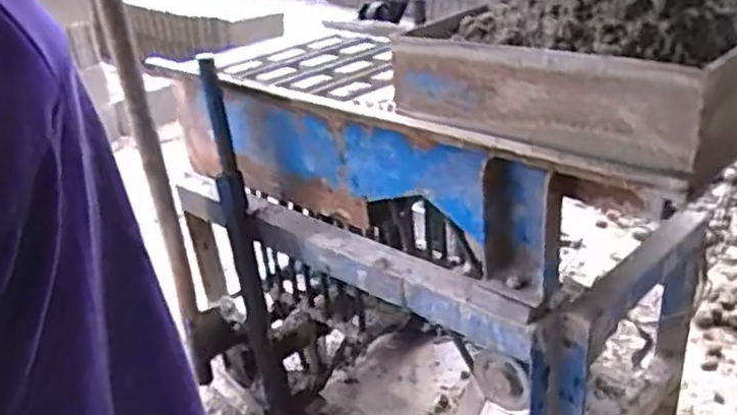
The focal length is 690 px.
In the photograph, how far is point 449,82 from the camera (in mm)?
984

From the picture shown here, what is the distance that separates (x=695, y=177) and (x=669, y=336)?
67.1cm

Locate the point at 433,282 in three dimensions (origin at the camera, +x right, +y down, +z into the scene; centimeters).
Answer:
(10.5, 12.1, 109.9)

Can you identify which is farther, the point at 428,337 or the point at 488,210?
the point at 428,337

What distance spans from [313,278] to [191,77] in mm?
558

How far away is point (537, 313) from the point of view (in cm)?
98.8

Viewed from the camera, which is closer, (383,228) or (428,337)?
(383,228)

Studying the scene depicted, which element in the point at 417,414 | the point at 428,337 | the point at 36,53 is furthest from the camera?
the point at 428,337

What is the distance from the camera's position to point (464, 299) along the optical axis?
3.414 feet

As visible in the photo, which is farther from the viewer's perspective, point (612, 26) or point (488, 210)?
point (488, 210)

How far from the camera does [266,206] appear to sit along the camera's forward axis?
138.0 centimetres

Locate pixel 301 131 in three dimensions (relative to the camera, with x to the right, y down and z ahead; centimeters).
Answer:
(-11.7, -13.2, 127.2)

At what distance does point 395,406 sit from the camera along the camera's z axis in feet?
5.55

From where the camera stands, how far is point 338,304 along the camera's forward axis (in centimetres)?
166.0

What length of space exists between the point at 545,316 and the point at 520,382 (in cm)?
25.1

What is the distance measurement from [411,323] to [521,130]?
1.04 metres

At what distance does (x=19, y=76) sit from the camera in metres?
0.17

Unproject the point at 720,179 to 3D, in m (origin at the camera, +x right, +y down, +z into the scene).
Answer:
(1.222, -0.097, 2.338)

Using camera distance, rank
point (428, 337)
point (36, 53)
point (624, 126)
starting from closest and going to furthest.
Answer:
1. point (36, 53)
2. point (624, 126)
3. point (428, 337)

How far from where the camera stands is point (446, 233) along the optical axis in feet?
5.71

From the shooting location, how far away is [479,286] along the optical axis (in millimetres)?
1042

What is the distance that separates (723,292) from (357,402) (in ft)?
3.78

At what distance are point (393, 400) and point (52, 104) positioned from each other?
5.312 ft
